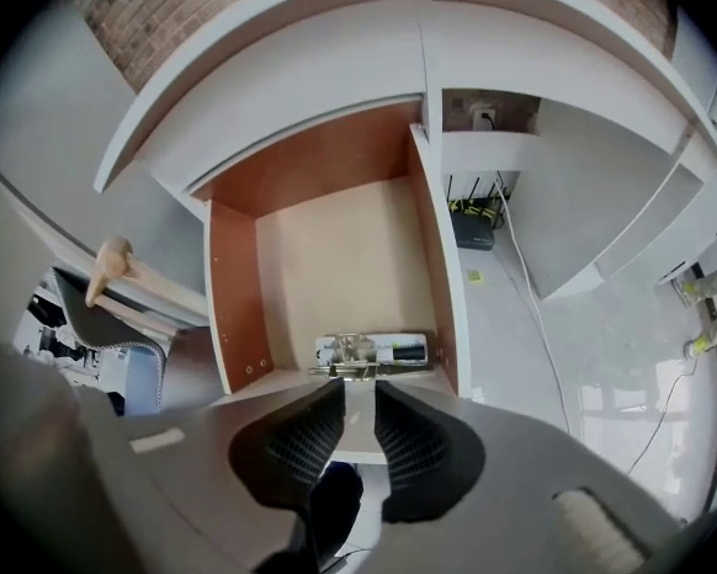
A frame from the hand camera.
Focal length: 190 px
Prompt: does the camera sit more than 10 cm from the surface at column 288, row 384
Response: Yes.

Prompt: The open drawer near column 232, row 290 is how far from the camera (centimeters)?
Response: Approximately 23.3 cm.

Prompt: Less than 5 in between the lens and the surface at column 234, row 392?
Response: No.

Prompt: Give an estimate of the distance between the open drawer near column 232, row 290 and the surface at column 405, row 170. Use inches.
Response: Approximately 11.6 in.

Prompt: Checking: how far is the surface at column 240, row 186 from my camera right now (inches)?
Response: Approximately 7.9 in.

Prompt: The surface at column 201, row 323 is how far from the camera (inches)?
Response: Approximately 13.9 in.

